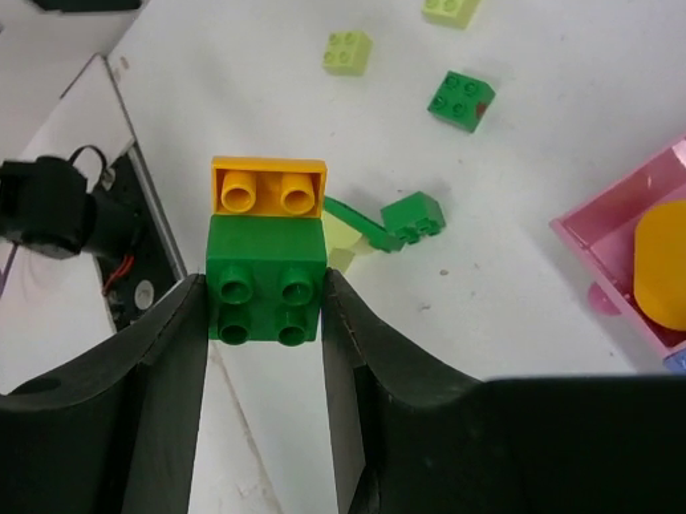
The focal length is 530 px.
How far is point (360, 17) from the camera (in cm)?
45.4
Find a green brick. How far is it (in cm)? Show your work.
Pixel: (461, 100)
Edges: (449, 123), (474, 77)
Size in pixels = √((474 − 449)² + (123 − 77)²) = 52 px
Physical size ≈ 3.4 cm
Depth = focal length × physical size / size in pixels = 530 × 3.4 / 52 = 34.7 cm
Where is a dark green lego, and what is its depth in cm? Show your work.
Pixel: (264, 286)
Edges: (264, 340), (267, 217)
Size in pixels = √((267 − 264)² + (340 − 217)²) = 123 px
Physical size ≈ 3.4 cm
Depth = focal length × physical size / size in pixels = 530 × 3.4 / 123 = 14.7 cm
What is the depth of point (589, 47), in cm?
33.0
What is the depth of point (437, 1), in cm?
38.4
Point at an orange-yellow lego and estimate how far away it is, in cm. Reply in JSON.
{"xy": [270, 185], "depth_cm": 14.8}
